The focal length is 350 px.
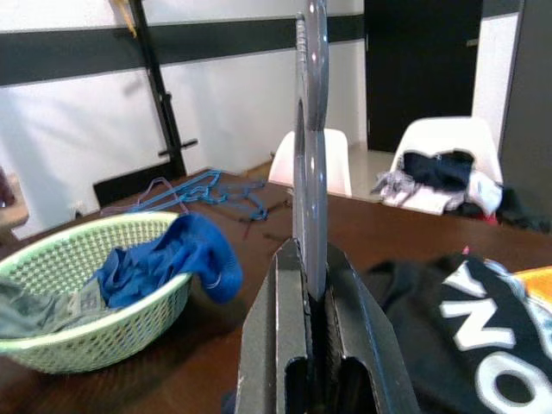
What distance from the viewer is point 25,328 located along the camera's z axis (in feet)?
1.480

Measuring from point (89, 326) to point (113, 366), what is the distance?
0.093m

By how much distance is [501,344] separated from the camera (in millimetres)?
207

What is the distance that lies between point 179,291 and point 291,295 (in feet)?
1.192

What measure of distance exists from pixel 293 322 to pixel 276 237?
598 millimetres

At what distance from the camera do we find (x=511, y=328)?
21.7 centimetres

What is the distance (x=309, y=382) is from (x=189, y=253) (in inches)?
15.68

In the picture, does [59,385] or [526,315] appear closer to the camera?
[526,315]

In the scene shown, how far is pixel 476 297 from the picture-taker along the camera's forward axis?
24.0 cm

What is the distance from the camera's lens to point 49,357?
351 mm

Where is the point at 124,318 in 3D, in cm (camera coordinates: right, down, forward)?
(-15.2, 11.7, 35.3)

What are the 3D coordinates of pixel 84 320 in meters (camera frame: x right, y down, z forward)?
(-0.258, 0.159, 0.472)

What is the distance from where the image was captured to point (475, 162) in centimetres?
108.8

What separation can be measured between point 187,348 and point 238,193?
1.699ft

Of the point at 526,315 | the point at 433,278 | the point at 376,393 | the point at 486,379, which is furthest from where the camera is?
the point at 433,278

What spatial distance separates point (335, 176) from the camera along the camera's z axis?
1000 millimetres

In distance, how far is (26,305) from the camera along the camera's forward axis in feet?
1.564

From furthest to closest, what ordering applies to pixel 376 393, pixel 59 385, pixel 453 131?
pixel 453 131 > pixel 59 385 > pixel 376 393

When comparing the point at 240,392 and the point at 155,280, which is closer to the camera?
the point at 240,392

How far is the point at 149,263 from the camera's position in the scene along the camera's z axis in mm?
494

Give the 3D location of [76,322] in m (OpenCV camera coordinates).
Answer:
(-0.266, 0.159, 0.468)

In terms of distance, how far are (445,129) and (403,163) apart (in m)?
0.200

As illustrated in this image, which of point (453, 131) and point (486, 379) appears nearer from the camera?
point (486, 379)
